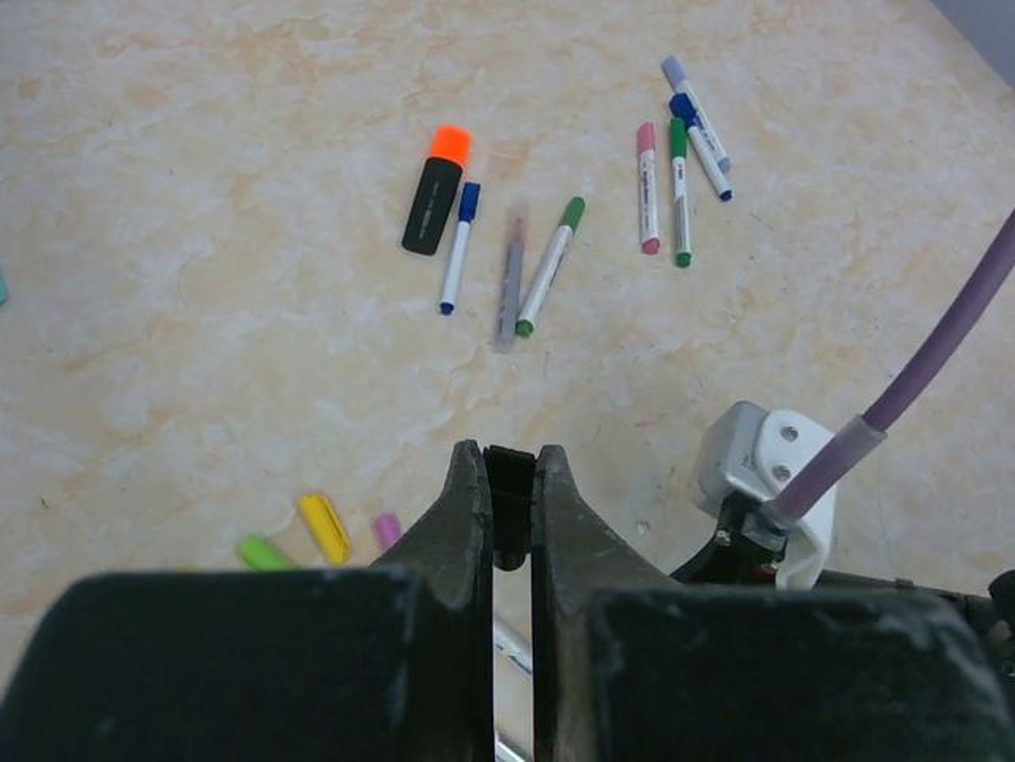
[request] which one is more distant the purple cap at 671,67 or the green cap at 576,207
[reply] the purple cap
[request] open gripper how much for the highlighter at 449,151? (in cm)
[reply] 2.6 cm
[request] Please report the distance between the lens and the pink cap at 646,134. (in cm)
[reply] 50.0 cm
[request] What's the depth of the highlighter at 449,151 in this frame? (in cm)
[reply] 44.8 cm
